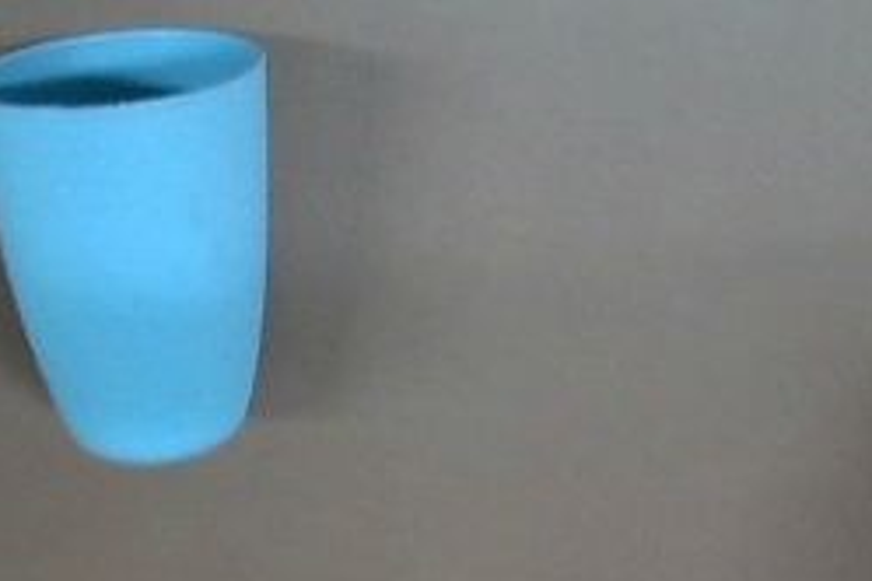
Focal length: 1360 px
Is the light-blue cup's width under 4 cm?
No
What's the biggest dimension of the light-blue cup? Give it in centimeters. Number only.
11.7
